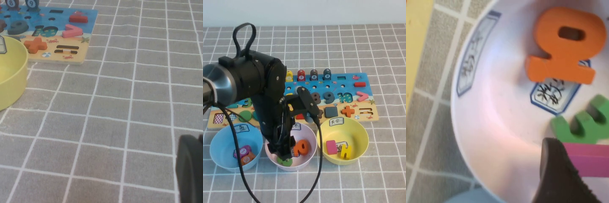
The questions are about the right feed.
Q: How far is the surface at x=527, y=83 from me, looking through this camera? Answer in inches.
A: It's 5.7 in away.
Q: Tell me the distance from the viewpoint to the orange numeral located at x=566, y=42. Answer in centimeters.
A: Roughly 13.1 cm from the viewpoint.
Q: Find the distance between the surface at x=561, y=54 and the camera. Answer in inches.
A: The surface at x=561, y=54 sits about 5.2 in away.
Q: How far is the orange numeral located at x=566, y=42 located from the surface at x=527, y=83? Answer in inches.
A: Approximately 1.2 in.
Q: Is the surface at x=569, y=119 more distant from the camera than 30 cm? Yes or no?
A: no
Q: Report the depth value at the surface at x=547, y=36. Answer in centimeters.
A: Estimated at 12.9 cm.
